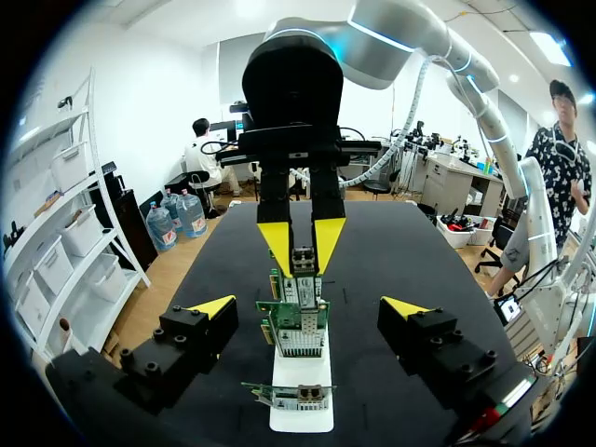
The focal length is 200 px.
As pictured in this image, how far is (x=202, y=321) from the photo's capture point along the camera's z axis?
65 millimetres

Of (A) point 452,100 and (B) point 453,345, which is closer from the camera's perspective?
(B) point 453,345

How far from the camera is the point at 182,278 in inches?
51.72

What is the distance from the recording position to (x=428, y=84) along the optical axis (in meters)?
2.016

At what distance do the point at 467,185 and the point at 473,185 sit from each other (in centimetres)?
41.6

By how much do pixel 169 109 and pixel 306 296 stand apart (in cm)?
300.3

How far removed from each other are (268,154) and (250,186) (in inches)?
118.42

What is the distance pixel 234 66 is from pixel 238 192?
6.946ft

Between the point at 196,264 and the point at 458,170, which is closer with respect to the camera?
the point at 196,264

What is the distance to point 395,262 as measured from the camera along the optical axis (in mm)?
417

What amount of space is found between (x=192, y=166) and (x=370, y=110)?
2.572 meters

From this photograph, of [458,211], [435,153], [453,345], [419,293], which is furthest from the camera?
[435,153]

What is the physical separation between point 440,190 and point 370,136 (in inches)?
58.44

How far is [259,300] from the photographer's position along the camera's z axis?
33.7 centimetres

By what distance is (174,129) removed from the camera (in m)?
2.029

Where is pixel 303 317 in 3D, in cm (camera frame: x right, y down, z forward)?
(-0.4, 8.3, 16.8)

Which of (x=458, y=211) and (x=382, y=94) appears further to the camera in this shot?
(x=382, y=94)

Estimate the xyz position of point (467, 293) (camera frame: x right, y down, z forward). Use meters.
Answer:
(0.355, 0.146, 0.306)

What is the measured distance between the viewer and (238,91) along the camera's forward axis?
2.405 meters

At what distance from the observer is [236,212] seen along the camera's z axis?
0.627 m

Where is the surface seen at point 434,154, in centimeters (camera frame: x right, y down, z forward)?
(143.4, -83.0, 175.7)

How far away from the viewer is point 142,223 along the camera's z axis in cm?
131.1

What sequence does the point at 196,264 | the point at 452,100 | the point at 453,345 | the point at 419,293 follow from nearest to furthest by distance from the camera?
the point at 453,345
the point at 419,293
the point at 196,264
the point at 452,100
